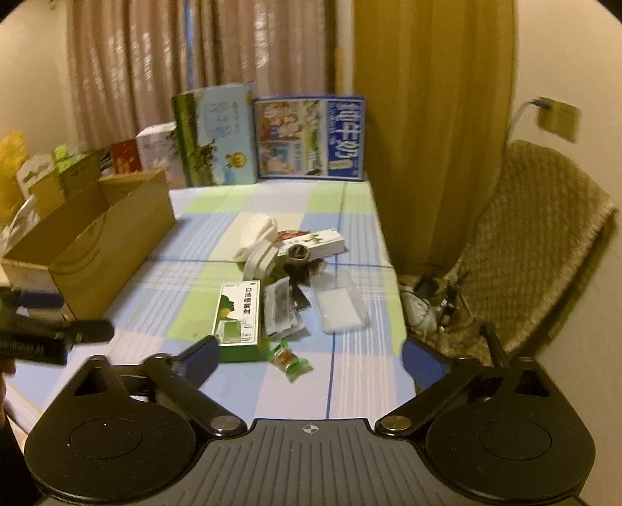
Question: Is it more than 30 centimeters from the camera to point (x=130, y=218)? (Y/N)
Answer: Y

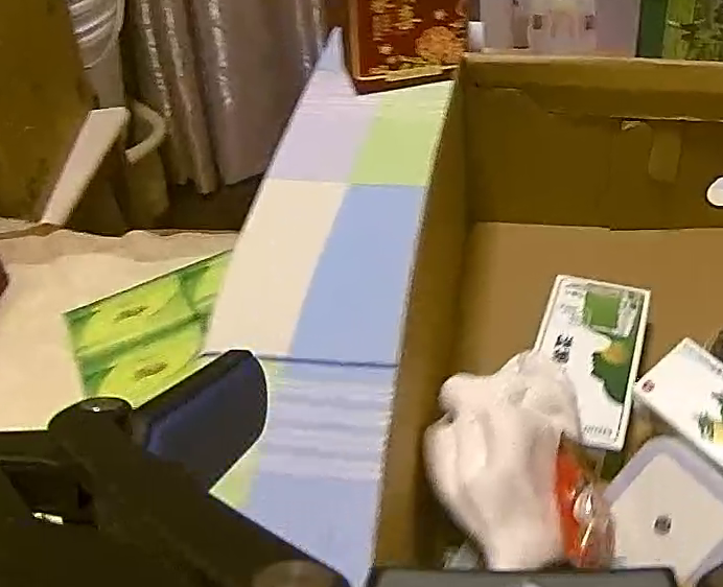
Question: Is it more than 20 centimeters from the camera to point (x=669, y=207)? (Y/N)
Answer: Y

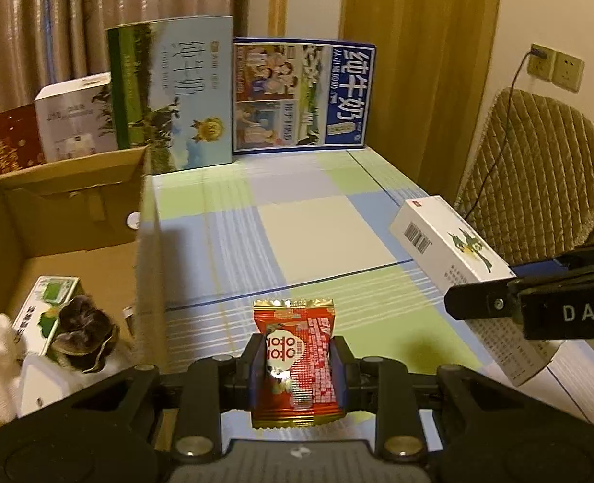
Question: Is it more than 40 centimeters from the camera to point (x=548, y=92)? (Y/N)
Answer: Y

